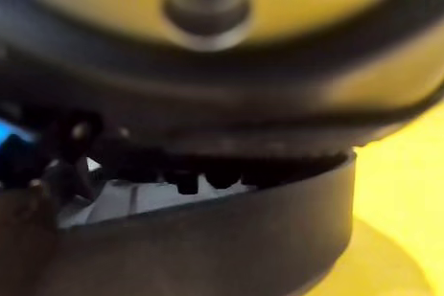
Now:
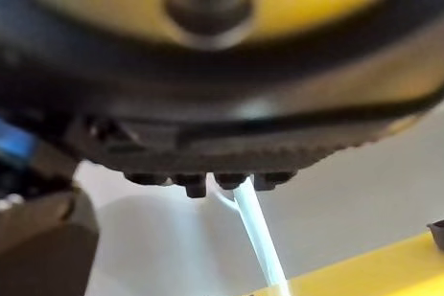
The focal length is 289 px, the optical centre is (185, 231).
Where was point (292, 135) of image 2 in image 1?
on the gripper
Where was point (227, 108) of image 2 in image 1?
moved
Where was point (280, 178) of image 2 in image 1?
on the gripper
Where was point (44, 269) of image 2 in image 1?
on the gripper
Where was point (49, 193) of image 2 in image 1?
on the gripper
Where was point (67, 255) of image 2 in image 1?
on the gripper
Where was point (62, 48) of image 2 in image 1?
on the gripper
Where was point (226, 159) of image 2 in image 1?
on the gripper
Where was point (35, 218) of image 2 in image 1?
on the gripper
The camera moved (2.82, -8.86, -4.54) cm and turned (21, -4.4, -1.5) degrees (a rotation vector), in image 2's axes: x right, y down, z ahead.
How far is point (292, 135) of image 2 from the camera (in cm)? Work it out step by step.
Match in image 1: it moves with the camera, so can't triangulate
Depth ≈ 6.1 cm
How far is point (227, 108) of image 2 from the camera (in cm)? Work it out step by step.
Match in image 1: it moved, so can't triangulate
Depth ≈ 5.5 cm
